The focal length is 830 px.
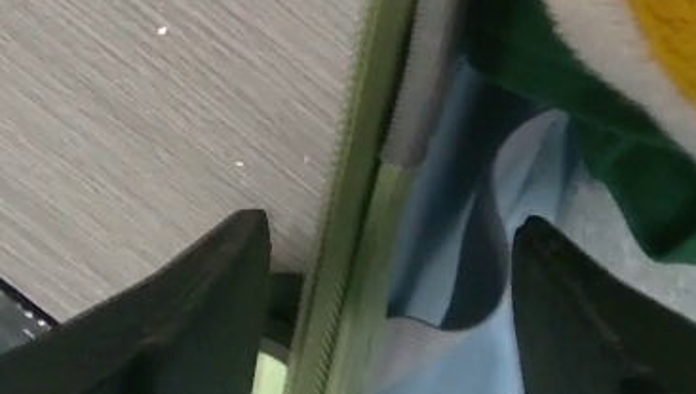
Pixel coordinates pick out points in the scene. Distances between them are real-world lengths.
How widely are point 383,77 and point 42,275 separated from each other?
0.235 m

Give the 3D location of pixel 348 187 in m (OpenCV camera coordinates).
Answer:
(0.000, -0.002, 0.129)

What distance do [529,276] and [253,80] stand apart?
0.519 feet

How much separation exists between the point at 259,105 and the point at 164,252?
71mm

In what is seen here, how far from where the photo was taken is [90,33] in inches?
10.57

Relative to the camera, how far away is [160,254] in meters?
0.301

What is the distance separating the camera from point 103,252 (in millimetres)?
308

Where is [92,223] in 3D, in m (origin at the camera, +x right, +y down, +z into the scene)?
(-0.091, 0.009, 0.303)

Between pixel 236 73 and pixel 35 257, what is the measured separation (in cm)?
11.6

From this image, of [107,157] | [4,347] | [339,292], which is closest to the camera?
[339,292]

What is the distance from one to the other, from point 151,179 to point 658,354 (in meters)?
0.229

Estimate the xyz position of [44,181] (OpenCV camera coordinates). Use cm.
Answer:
(-10.7, -0.6, 30.0)

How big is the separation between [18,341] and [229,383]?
249 millimetres

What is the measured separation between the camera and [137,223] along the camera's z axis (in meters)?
0.298

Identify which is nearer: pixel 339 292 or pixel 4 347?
pixel 339 292

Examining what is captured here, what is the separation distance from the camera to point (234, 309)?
0.119 m

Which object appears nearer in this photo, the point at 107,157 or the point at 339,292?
the point at 339,292

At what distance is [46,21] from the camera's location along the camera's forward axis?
0.888 ft

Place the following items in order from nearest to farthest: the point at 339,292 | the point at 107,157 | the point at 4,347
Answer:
the point at 339,292 → the point at 107,157 → the point at 4,347

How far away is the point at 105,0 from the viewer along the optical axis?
0.860 feet

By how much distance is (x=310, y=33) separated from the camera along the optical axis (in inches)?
9.80

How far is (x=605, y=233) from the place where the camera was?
0.234 m
